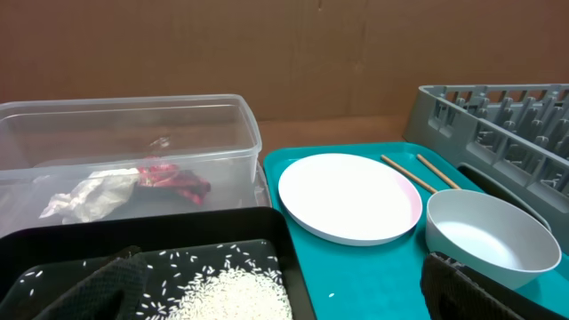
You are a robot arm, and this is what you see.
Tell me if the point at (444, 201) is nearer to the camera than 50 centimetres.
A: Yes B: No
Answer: A: Yes
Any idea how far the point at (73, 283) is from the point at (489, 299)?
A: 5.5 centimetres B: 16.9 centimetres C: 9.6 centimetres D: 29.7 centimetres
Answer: C: 9.6 centimetres
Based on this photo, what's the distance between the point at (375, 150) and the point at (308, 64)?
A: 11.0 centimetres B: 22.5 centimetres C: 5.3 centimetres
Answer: B: 22.5 centimetres
